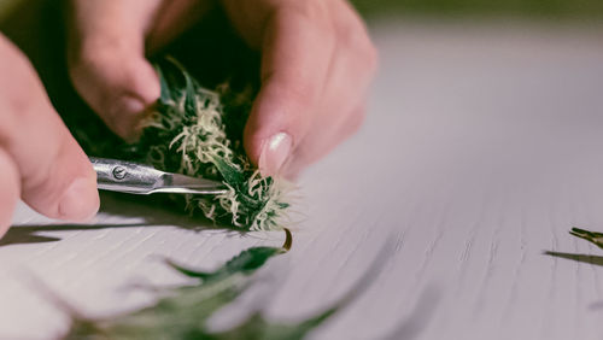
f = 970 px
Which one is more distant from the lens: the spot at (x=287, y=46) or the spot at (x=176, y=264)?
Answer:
The spot at (x=287, y=46).
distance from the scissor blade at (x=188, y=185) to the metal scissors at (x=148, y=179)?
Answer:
Approximately 1.1 cm.
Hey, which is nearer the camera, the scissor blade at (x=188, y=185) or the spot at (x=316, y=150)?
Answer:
The scissor blade at (x=188, y=185).
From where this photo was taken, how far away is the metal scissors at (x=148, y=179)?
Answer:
Approximately 26.8 cm.
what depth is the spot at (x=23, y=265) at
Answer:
Approximately 24.7 cm.
